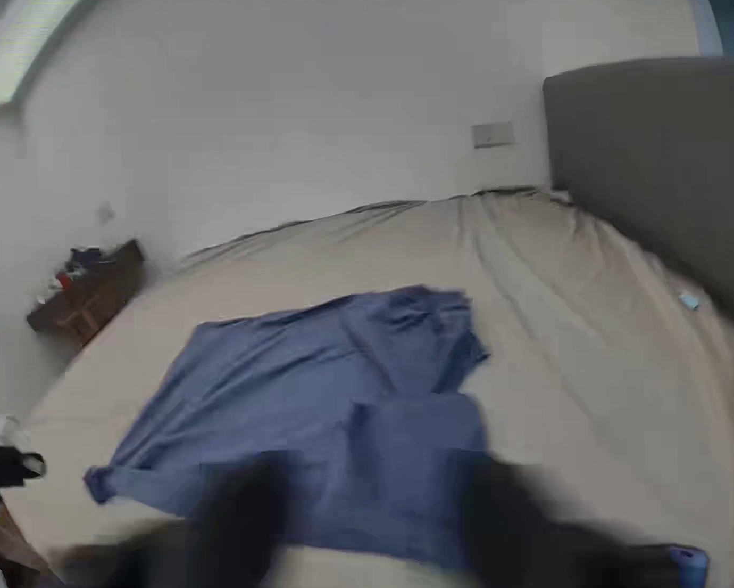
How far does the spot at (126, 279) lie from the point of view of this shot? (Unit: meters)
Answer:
1.399 m.
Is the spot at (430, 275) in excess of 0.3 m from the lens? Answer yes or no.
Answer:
Yes.
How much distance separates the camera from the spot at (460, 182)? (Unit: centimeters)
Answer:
123.8 cm.
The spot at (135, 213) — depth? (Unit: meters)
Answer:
1.420 m.
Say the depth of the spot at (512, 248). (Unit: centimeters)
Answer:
71.3 cm.
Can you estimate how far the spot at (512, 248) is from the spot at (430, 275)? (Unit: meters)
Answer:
0.236 m.
